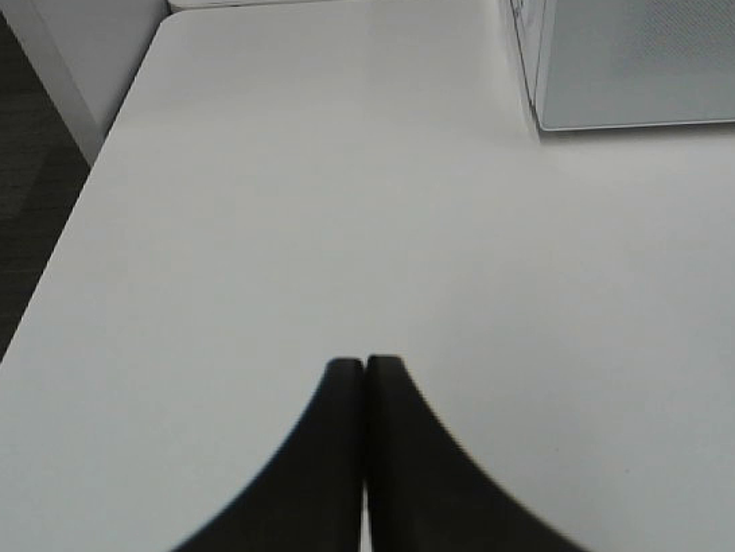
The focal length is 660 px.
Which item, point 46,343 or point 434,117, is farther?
point 434,117

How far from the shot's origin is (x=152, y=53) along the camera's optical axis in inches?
27.18

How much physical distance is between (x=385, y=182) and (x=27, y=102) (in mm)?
2059

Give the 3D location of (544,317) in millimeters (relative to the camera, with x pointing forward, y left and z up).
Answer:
(427, -113, -26)

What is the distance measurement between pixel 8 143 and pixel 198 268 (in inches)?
74.17

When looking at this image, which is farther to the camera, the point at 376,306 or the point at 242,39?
the point at 242,39

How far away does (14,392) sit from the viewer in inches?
17.19

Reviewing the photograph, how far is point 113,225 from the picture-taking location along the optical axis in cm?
52.6

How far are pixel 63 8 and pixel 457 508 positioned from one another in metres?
0.625

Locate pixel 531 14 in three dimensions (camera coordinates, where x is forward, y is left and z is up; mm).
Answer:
(523, -131, 210)

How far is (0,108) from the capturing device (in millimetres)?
2169

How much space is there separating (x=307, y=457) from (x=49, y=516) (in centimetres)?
35.8

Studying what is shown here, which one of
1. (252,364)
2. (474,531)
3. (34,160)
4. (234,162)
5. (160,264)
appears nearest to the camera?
(474,531)

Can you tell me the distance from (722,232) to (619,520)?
216mm

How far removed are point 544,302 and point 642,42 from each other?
190 millimetres

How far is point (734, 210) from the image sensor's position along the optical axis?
0.463 meters

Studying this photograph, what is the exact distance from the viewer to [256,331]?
444 millimetres

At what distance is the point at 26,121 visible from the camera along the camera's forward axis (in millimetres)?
2102

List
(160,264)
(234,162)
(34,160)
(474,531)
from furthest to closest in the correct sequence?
(34,160) > (234,162) > (160,264) > (474,531)

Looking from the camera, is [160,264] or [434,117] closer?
[160,264]

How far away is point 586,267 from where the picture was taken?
0.448 meters

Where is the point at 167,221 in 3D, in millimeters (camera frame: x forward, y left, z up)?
(522, 158, 43)

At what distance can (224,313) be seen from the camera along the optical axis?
45.8 cm
